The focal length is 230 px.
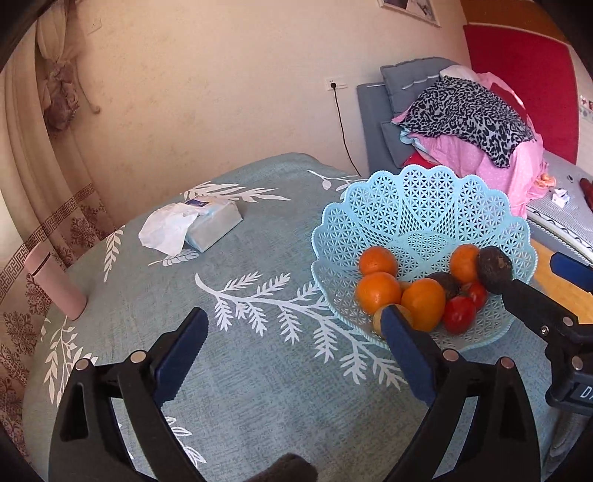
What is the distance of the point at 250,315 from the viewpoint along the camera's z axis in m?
0.22

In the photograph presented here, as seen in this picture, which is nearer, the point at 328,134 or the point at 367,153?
the point at 328,134

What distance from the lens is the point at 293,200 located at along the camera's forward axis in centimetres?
38.7

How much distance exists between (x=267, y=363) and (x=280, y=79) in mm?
1360

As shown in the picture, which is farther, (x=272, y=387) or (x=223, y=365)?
(x=223, y=365)

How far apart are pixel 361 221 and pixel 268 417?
219 mm

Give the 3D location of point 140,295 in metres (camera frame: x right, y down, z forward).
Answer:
(-0.233, 0.077, 0.283)

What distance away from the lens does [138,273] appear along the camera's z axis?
12.84 inches

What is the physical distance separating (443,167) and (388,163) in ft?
4.58

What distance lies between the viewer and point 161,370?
0.06 m

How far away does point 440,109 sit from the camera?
1019mm

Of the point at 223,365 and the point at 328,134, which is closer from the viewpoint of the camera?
the point at 223,365

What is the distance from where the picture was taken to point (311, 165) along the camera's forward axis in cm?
48.3

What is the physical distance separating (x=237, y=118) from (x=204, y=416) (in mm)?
1257

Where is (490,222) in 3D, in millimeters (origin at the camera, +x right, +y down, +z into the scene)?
(208, -24, 175)

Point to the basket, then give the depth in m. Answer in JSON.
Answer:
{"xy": [418, 207], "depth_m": 0.244}

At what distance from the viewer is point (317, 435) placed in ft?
0.40

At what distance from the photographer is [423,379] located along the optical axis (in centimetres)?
6.2
